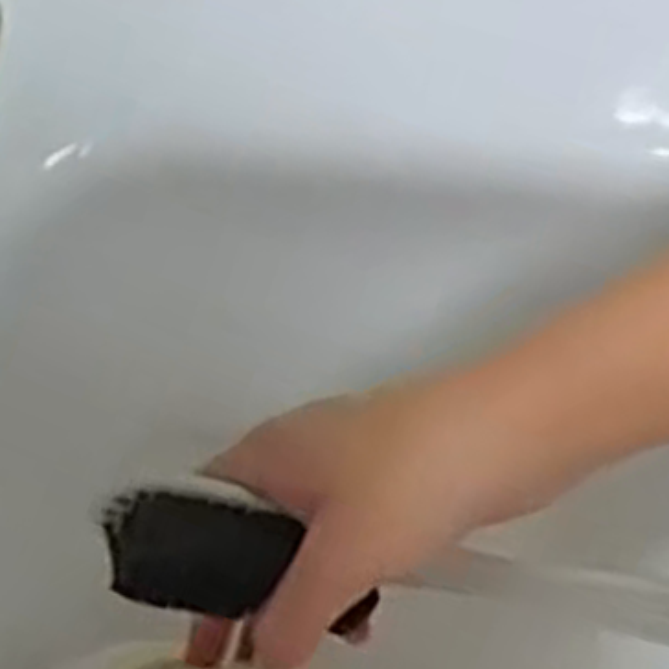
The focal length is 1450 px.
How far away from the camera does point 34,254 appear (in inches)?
19.90

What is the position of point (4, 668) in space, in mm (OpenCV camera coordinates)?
(-108, 109, 468)

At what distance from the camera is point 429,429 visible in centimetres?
37.7

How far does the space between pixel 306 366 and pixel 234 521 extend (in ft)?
0.394

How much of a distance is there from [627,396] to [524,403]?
0.026 m

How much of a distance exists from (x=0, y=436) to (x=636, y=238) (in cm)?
23.0

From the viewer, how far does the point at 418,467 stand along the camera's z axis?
37.7 cm

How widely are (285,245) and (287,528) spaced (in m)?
0.143

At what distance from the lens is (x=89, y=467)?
49.6 centimetres

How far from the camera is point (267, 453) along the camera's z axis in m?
0.409

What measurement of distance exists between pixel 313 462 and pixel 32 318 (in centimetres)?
15.1

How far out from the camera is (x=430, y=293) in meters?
0.520

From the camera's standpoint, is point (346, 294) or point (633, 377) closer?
point (633, 377)

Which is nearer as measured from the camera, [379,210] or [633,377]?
[633,377]

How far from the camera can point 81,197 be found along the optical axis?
50.9cm

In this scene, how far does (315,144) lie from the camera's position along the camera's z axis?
20.45 inches

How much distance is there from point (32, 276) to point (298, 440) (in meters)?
0.149

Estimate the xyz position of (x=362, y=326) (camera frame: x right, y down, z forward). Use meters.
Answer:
(0.010, -0.003, 0.520)

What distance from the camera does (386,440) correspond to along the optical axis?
0.381 m

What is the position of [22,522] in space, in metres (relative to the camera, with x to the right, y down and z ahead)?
(-0.106, 0.064, 0.486)

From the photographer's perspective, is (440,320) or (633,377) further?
(440,320)
